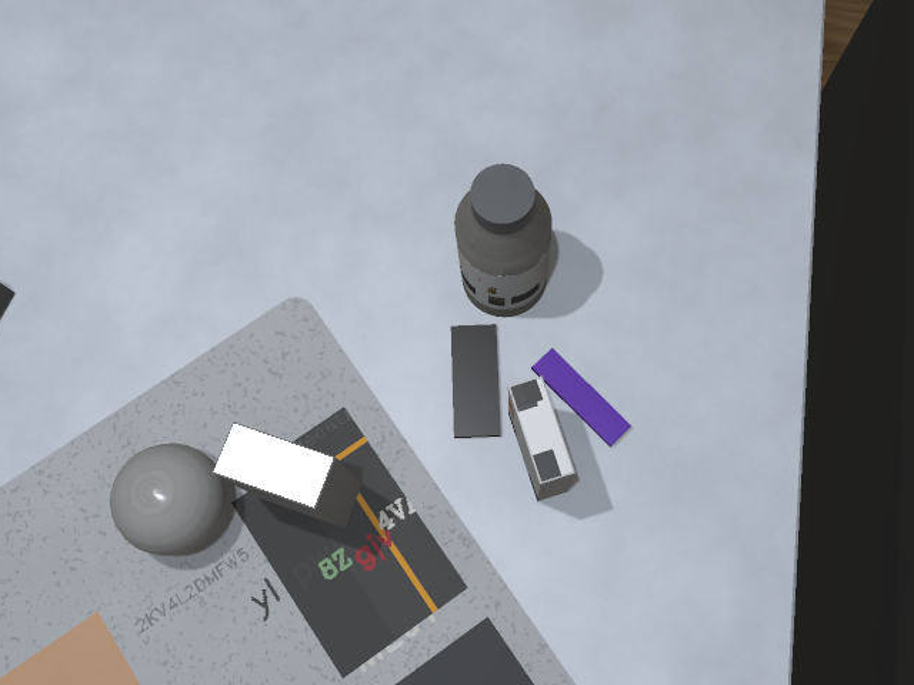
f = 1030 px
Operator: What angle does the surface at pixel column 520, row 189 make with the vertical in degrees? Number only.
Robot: 90
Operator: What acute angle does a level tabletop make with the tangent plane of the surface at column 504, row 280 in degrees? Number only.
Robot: 90
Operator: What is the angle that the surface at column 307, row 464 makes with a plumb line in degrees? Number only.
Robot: 90
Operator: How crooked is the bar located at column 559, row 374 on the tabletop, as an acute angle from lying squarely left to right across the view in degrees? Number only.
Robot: 47
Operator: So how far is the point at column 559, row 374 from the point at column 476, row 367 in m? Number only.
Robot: 0.046
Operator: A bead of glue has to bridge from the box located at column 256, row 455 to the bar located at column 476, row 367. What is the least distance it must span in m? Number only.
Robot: 0.055
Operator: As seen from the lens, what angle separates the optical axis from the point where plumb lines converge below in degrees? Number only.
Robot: 16
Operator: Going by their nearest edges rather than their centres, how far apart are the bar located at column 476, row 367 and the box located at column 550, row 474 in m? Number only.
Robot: 0.005
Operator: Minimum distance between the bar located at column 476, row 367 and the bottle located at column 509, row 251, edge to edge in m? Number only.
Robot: 0.006
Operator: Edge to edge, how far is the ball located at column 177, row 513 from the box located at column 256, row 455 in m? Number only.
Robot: 0.010
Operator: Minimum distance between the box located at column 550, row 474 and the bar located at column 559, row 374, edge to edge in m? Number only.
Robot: 0.011
